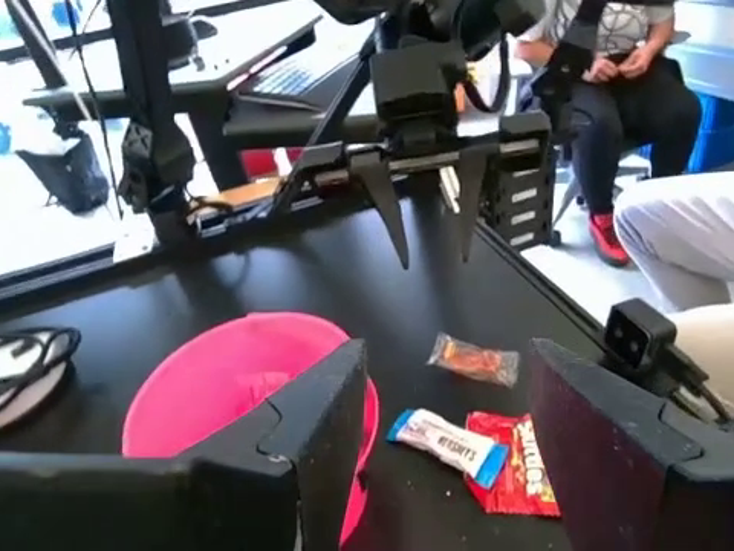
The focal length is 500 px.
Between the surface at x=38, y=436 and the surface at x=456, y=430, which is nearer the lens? the surface at x=456, y=430
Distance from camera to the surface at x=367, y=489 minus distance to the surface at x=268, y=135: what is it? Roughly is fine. around -0.53 meters
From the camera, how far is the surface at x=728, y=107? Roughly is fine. around 1.94 meters
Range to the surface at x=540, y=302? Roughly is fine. around 0.50 meters
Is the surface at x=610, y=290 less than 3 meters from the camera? yes
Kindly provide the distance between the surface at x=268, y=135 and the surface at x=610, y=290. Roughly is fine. around 1.28 meters
